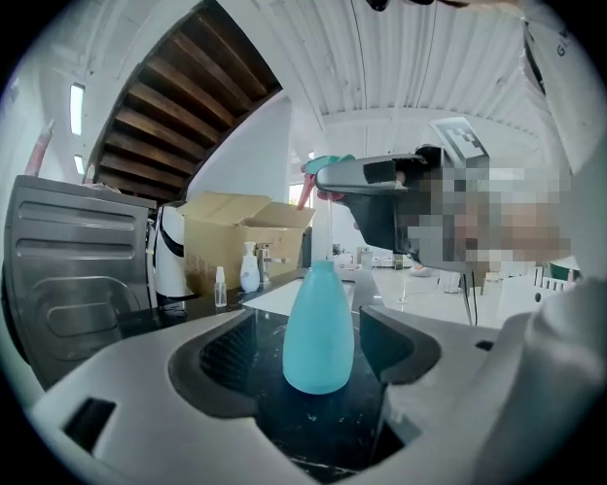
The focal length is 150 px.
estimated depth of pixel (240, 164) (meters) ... 1.47
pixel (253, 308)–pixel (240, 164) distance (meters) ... 1.64
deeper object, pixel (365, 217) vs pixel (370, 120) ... pixel (370, 120)
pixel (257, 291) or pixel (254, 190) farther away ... pixel (254, 190)
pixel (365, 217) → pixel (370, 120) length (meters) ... 2.25
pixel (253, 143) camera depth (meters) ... 1.42
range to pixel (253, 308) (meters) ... 0.36
